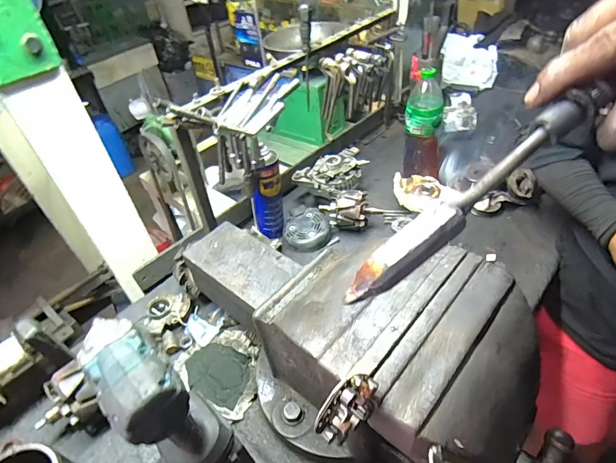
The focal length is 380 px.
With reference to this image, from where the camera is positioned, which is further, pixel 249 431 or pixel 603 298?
pixel 603 298

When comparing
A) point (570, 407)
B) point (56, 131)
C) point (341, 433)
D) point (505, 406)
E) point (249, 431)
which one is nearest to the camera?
point (341, 433)

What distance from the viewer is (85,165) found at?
719mm

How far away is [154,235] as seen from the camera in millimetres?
1575

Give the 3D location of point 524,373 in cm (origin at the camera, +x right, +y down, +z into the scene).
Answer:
(20.0, 13.1, 35.5)

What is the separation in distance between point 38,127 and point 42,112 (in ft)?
0.088

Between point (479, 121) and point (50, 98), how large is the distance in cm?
98.5

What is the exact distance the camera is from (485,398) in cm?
32.1

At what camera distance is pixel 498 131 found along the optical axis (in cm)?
104.6

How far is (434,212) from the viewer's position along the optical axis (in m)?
0.241

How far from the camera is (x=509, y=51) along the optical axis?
1.196 meters

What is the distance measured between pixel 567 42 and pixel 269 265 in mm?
448

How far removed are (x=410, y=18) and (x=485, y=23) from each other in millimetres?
242

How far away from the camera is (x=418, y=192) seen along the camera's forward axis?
87.4 centimetres

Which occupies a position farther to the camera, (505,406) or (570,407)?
(570,407)

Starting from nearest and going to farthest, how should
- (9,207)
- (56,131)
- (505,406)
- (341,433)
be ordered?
(341,433) → (505,406) → (56,131) → (9,207)

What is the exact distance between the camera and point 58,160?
2.230 feet

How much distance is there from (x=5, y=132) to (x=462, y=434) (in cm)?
100.9

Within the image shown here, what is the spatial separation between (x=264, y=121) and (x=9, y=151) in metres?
0.640

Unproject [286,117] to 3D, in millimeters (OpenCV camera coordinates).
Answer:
(-69, -365, 1225)

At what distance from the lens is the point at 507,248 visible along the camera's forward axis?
781 millimetres

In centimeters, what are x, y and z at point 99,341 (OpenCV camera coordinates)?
(-19.6, 10.3, 35.9)
